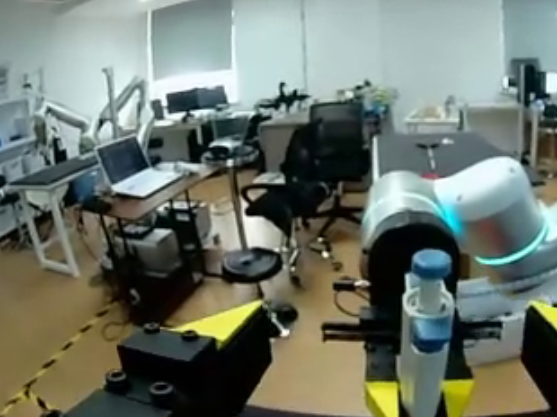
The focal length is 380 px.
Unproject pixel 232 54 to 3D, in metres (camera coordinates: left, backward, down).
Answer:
(0.756, -5.205, -2.159)

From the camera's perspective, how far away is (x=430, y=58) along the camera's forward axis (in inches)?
166.43

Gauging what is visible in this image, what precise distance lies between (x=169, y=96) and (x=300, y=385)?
16.775 feet

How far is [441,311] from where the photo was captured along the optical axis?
0.160 meters

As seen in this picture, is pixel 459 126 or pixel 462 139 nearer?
pixel 462 139

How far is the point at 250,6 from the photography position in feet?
15.925

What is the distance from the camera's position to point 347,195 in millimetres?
3581

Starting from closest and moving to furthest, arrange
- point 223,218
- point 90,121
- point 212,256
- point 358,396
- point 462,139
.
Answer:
1. point 358,396
2. point 462,139
3. point 90,121
4. point 212,256
5. point 223,218

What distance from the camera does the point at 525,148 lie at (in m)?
3.947

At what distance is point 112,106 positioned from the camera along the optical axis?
104.35 inches

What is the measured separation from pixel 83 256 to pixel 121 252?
3.376ft

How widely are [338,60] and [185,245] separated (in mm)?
3218

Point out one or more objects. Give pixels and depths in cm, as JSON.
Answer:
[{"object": "pipette", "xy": [423, 340], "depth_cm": 16.0}]

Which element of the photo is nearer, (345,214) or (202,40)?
(345,214)

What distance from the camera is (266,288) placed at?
233.3cm

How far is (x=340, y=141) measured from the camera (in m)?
2.961

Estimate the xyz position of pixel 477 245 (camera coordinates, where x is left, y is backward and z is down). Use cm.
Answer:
(-22.2, -39.0, 4.6)

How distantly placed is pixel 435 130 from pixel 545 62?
8.522 ft
